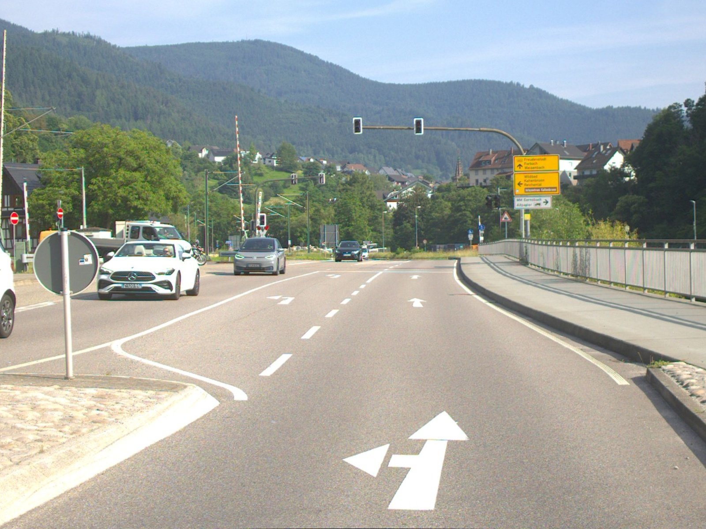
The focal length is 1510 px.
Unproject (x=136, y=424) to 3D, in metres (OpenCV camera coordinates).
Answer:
(-1.55, 1.13, 10.79)

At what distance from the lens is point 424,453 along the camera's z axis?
10685 millimetres

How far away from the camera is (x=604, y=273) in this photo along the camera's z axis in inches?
1675

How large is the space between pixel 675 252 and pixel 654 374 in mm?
15538

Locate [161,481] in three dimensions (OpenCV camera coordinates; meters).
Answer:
(-1.17, 1.32, 9.24)

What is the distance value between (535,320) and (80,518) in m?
20.3

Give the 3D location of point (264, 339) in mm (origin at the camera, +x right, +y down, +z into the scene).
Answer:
(-1273, 1067, 21655)

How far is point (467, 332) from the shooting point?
24.1 m

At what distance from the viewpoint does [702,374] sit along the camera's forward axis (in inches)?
593

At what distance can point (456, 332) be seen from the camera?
24.0 metres

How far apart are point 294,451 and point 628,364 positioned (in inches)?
335

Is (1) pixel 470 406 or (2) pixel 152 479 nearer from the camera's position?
(2) pixel 152 479

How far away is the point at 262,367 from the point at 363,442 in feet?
20.2

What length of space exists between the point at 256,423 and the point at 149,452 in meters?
1.89

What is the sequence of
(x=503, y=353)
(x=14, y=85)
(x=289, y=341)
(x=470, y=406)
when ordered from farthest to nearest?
1. (x=14, y=85)
2. (x=289, y=341)
3. (x=503, y=353)
4. (x=470, y=406)

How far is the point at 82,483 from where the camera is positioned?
896 cm

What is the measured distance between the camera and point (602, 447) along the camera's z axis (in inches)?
435

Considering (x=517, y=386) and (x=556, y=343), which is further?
(x=556, y=343)

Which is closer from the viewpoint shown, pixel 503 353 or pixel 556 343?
pixel 503 353

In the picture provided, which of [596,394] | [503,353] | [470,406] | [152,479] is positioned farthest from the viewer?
[503,353]

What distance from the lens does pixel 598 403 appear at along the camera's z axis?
46.0 feet

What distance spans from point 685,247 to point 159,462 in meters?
22.2

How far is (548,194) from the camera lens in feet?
239
